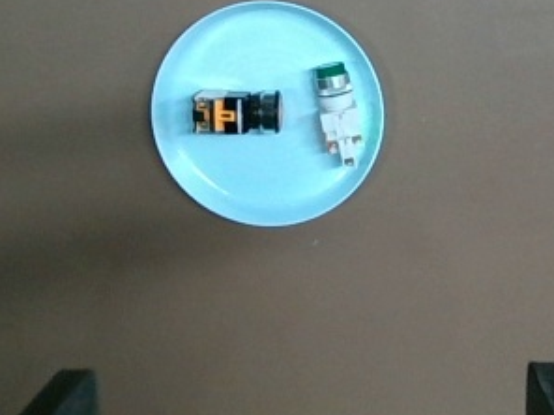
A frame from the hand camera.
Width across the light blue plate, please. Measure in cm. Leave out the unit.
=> 18.5
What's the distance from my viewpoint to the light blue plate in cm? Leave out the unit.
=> 60.4
